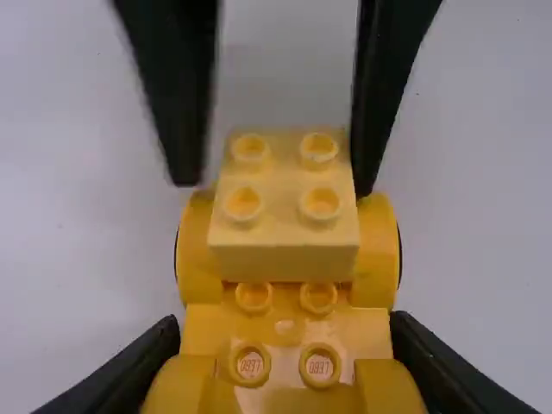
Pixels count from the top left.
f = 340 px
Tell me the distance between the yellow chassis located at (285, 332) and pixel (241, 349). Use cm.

Around 1.1 cm.

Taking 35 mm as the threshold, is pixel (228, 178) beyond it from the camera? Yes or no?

Yes

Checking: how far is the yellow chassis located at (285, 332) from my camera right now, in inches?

It's 3.3 in away.

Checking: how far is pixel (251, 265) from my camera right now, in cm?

Depth: 7.9 cm.

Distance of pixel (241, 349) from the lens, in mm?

Around 80 mm.

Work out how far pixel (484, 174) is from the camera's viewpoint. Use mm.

133 mm from the camera.

